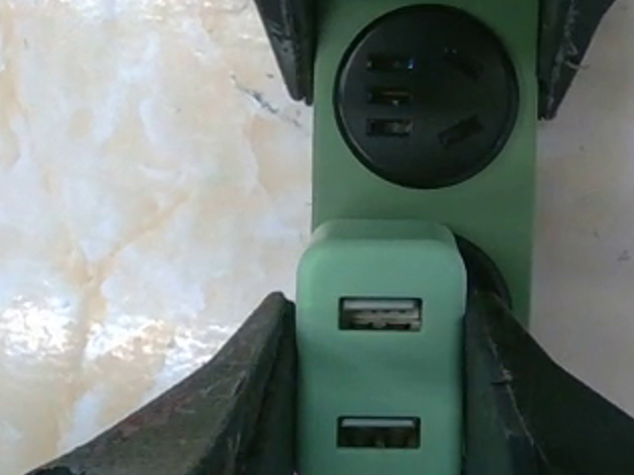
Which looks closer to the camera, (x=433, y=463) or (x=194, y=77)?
(x=433, y=463)

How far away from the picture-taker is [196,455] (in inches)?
3.16

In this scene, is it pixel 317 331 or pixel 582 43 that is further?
pixel 582 43

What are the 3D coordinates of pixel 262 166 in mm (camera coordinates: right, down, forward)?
(-12, -17, 208)

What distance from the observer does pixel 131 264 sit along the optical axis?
214 millimetres

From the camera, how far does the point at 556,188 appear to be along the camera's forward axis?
20.0cm

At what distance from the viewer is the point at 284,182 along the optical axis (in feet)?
0.680

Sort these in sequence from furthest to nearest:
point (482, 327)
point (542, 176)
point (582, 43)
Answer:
point (542, 176) → point (582, 43) → point (482, 327)

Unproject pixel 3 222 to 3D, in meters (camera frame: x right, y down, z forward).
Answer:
(-0.074, -0.004, 0.217)

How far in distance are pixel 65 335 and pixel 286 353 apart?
0.121 m

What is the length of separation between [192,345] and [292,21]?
0.088m

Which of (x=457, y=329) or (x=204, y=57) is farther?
(x=204, y=57)

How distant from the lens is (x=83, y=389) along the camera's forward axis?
21.9 centimetres

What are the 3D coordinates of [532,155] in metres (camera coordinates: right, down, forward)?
(0.044, -0.016, 0.172)

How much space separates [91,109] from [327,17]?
2.66 inches

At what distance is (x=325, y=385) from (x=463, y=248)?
0.054 meters

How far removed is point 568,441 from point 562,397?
0.041ft

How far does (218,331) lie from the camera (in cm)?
21.4

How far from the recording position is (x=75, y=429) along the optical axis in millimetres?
221

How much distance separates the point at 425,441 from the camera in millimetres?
131

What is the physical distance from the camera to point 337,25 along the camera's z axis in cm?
17.4

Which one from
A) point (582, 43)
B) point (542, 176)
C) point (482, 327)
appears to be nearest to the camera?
point (482, 327)

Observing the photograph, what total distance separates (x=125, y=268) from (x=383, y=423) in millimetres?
102
